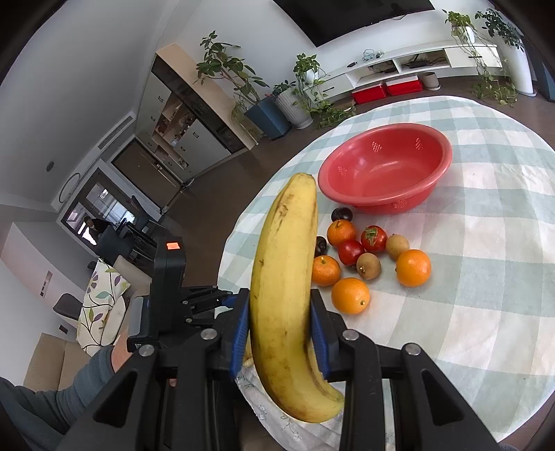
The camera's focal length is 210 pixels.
1. Which is more close to camera, the point at (149, 255) or the point at (332, 219)? Reply in plain English.
The nearer one is the point at (332, 219).
2. Which is more close to camera, the point at (255, 130) or the point at (287, 128)? Reply in plain English.
The nearer one is the point at (287, 128).
3. Which is more close to camera, the point at (248, 184) or the point at (217, 155)? Reply in plain English.
The nearer one is the point at (248, 184).
4. Please compute the straight-line distance between the point at (248, 184) and the point at (287, 128). No need to be exact. Reply in plain English.
It's about 1.0 meters.
